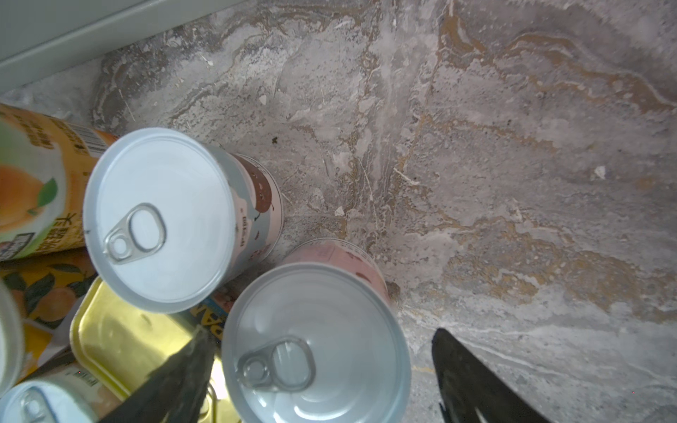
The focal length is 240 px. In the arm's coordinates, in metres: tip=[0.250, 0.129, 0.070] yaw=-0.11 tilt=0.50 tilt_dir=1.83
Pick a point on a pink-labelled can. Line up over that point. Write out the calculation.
Pink-labelled can: pixel (315, 344)
Where the gripper would land: (319, 341)
Offset right in the image ≈ -0.002 m
Offset up in the image ≈ -0.001 m
Image right, in the arm's axes = (cos(yaw), sin(yaw)) = (cos(-0.11), sin(-0.11)) = (0.994, -0.110)
Image up, in the arm's axes = (-sin(yaw), cos(yaw)) = (0.110, 0.994)
Move = offset right × image right + offset up × image up = -0.002 × (0.994, -0.110) + (-0.001) × (0.110, 0.994) = (-0.002, -0.001) m
Goal = tip + move = (0.250, 0.129) + (-0.002, -0.001) = (0.248, 0.128) m
Length of the move = √((-0.002)² + (-0.001)²) = 0.002 m
Already lined up (within 0.02 m)? 0.002 < 0.02, so yes
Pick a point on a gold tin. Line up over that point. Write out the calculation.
Gold tin: pixel (121, 330)
Where the gripper would land: (319, 341)
Offset right in the image ≈ -0.108 m
Offset up in the image ≈ -0.009 m (measured parallel to the ground, though from here the point appears above the landing spot)
Image right, in the arm's axes = (cos(yaw), sin(yaw)) = (cos(-0.11), sin(-0.11)) = (0.994, -0.110)
Image up, in the arm's axes = (-sin(yaw), cos(yaw)) = (0.110, 0.994)
Move = offset right × image right + offset up × image up = -0.108 × (0.994, -0.110) + (-0.009) × (0.110, 0.994) = (-0.108, 0.003) m
Goal = tip + move = (0.250, 0.129) + (-0.108, 0.003) = (0.142, 0.132) m
Length of the move = √((-0.108)² + 0.003²) = 0.108 m
Already lined up (within 0.02 m)? 0.108 ≥ 0.02, so no
